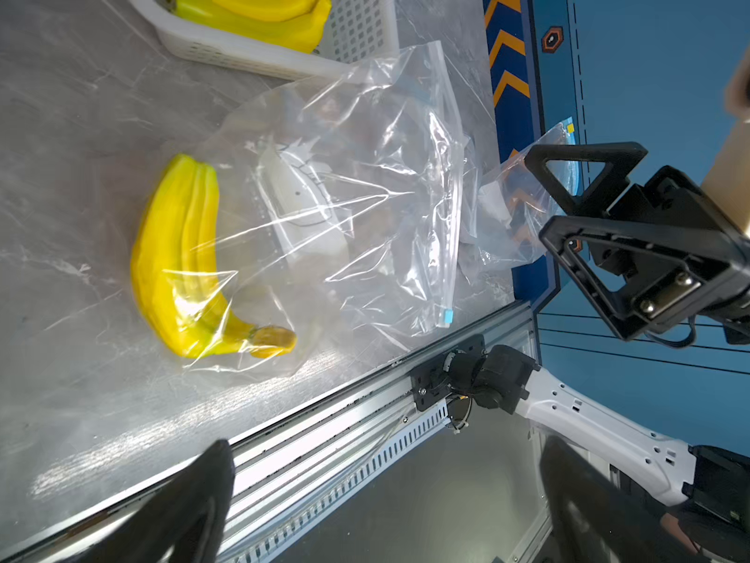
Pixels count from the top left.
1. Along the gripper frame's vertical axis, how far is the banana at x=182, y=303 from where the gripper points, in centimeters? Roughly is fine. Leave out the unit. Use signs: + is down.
4
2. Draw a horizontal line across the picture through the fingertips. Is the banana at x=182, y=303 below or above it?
above
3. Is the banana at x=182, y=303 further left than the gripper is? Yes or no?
yes
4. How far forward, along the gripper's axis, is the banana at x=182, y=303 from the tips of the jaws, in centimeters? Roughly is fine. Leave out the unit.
15
